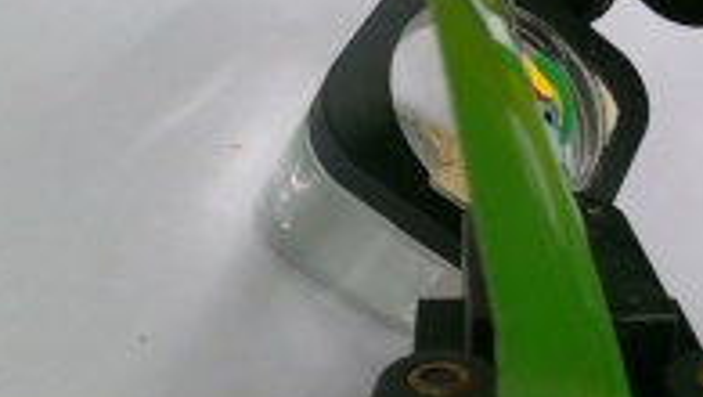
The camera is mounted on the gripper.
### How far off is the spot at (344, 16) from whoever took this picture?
approx. 27.8 cm

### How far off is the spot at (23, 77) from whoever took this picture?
approx. 24.0 cm

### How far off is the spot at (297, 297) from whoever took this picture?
approx. 24.3 cm

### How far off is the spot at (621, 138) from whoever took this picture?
approx. 19.2 cm

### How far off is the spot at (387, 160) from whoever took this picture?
approx. 17.3 cm

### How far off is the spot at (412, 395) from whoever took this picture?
approx. 7.7 cm

